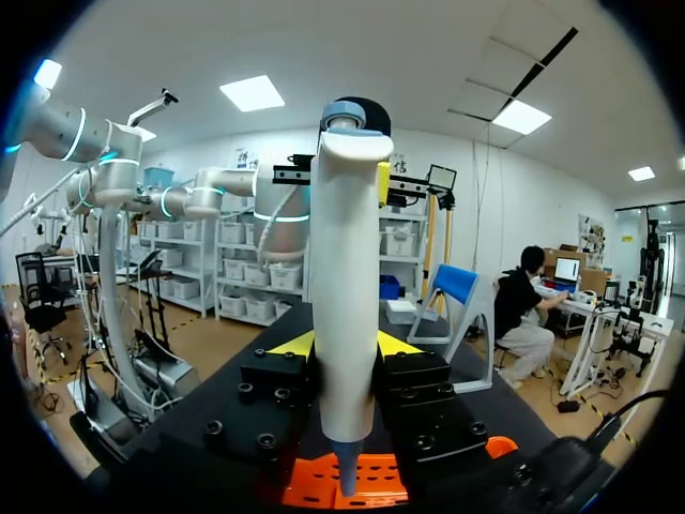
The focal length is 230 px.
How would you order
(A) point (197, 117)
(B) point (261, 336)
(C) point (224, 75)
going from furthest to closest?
(A) point (197, 117), (C) point (224, 75), (B) point (261, 336)

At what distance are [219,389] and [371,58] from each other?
2223mm

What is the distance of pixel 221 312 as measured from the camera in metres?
2.401

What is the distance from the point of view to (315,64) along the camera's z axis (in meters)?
1.502

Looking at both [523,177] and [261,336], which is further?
[523,177]

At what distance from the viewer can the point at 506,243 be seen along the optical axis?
8.415 feet

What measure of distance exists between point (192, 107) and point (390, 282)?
3295 millimetres

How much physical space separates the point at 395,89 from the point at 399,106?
12.82 inches

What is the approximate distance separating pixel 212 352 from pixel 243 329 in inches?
25.33

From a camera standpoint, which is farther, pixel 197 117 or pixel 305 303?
pixel 197 117

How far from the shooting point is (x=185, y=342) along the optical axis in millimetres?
1702

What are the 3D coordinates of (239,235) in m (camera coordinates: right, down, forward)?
(-1.221, -0.176, 2.349)

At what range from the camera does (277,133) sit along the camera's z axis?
279.6 cm

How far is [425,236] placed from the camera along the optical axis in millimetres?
2508

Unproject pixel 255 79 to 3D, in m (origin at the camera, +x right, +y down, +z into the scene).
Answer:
(-0.913, -1.694, 1.628)

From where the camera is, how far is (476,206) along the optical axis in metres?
2.595

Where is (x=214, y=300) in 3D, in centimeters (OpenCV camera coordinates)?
(-178.7, 67.1, 261.9)

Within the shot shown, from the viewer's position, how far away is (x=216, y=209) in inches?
28.02

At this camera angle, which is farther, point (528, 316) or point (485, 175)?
point (485, 175)

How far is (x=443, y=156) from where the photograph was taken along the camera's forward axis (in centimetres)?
261.6

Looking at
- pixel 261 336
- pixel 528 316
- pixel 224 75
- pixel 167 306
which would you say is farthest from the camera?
pixel 167 306

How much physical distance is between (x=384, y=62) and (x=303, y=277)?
2283 millimetres

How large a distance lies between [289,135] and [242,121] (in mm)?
726
